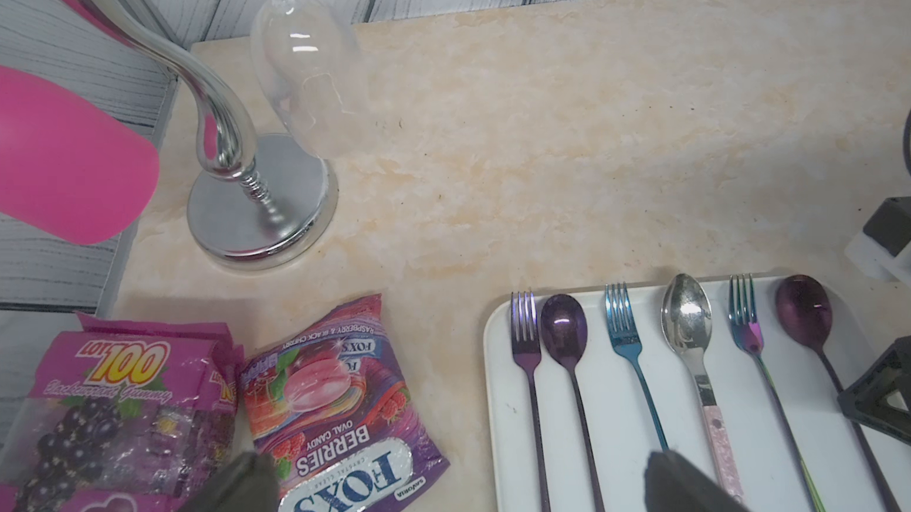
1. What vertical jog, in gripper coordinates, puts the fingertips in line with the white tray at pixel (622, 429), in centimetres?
16.7 centimetres down
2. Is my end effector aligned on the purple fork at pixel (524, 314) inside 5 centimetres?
No
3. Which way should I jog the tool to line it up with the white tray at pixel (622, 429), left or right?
Right
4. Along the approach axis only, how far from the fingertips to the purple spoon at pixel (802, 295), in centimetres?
Around 20.6 centimetres
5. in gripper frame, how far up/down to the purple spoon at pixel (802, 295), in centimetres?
9.7 centimetres down
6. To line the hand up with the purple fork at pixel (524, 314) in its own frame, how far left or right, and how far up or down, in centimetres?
6.7 centimetres right, then 11.4 centimetres down
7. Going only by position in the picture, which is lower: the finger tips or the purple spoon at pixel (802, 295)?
The finger tips
